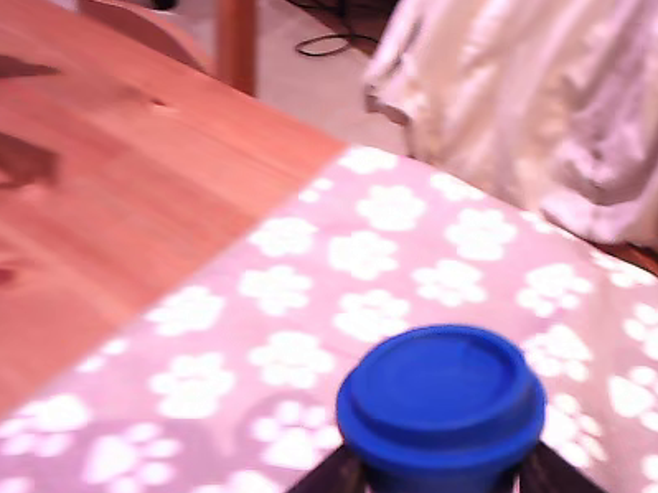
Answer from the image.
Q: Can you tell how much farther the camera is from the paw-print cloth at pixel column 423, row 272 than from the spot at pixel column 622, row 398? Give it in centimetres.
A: The paw-print cloth at pixel column 423, row 272 sits 6.3 centimeters further back.
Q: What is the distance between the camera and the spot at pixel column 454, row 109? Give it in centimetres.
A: Roughly 56.5 centimeters from the viewpoint.
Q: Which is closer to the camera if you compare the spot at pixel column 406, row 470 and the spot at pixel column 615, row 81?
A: the spot at pixel column 406, row 470
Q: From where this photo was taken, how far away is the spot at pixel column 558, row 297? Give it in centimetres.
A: I'd estimate 33.2 centimeters.
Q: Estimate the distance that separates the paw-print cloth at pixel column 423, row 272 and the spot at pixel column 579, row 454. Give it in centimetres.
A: I get 12.3 centimeters.
